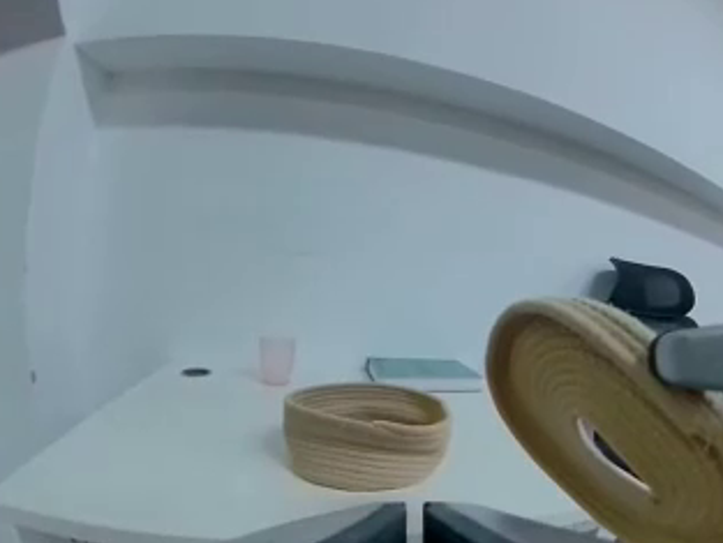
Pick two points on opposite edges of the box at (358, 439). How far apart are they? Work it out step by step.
Actual size ≈ 19.3 cm
Edges: (285, 439), (449, 439)
Apparent size = 449 - 285 = 164 px
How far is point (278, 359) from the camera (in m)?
0.682
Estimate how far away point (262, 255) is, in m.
0.779
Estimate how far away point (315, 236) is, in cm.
80.4
